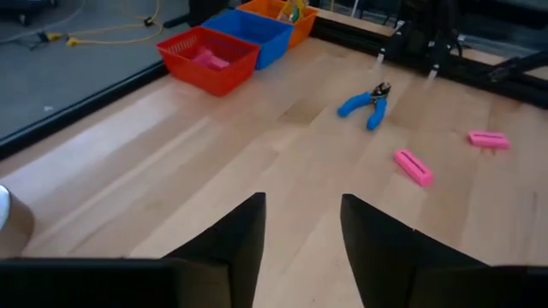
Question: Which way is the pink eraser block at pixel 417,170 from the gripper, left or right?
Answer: The pink eraser block at pixel 417,170? right.

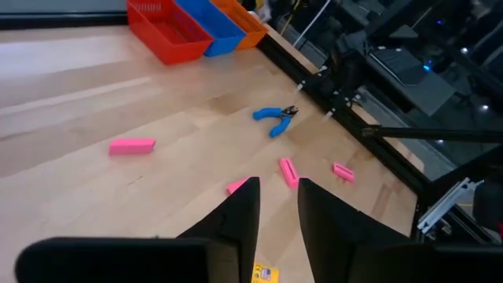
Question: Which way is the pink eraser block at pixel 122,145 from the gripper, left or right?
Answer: The pink eraser block at pixel 122,145? left.

